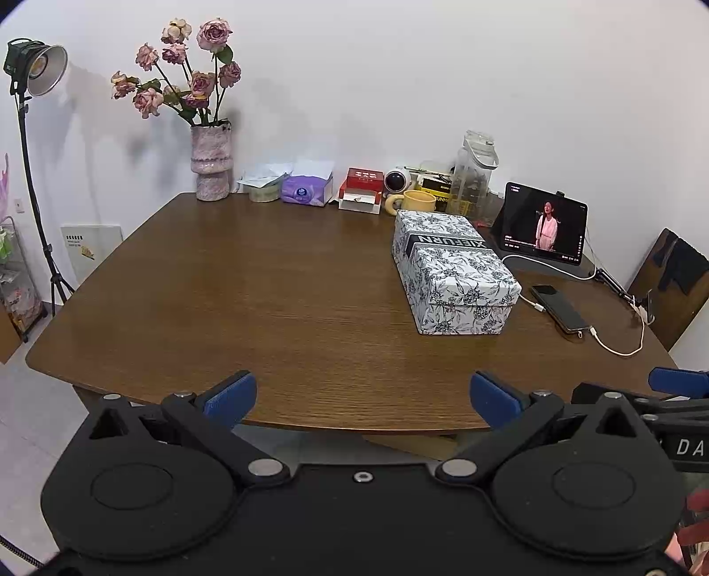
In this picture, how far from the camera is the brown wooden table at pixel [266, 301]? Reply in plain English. Around 19.8 in.
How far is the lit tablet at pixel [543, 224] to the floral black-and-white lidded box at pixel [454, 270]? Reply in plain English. It's about 18.2 in.
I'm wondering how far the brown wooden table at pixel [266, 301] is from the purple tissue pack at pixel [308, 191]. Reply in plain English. My estimate is 15.4 in.
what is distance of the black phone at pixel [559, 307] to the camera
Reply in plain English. I'd estimate 22.6 in.
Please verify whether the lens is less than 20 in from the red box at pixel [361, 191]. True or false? false
